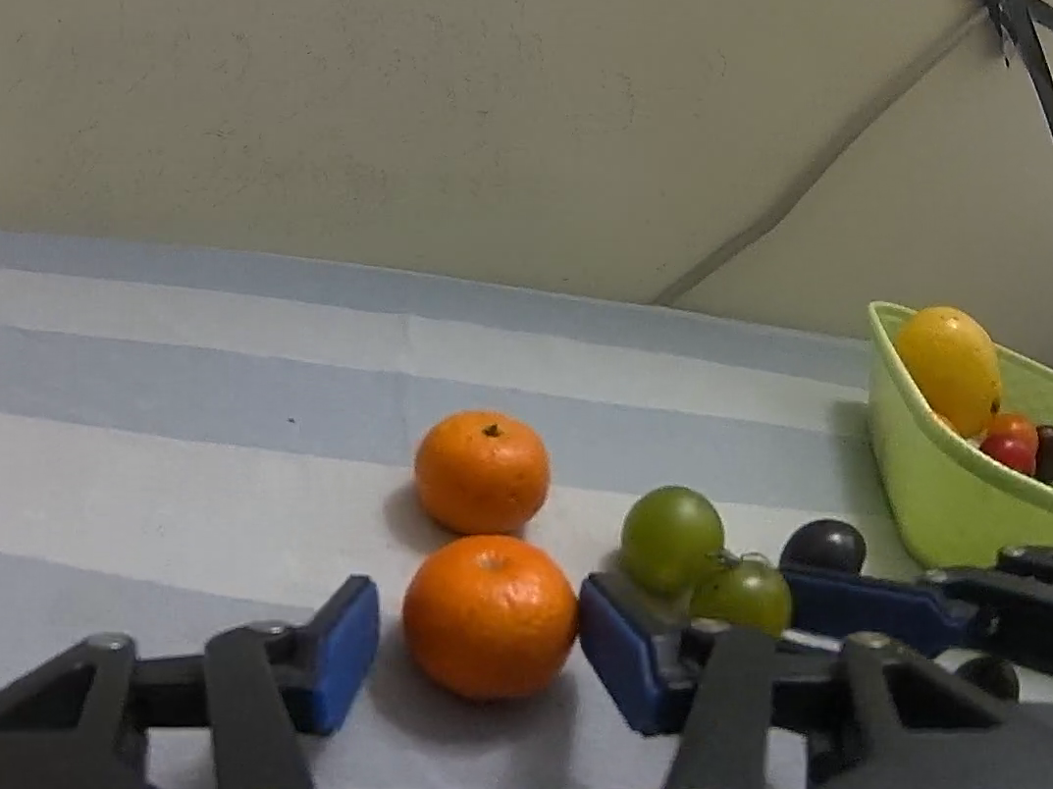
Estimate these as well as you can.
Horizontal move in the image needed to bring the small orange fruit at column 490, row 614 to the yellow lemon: right.
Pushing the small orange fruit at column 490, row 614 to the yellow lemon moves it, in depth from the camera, farther
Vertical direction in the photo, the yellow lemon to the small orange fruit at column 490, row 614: down.
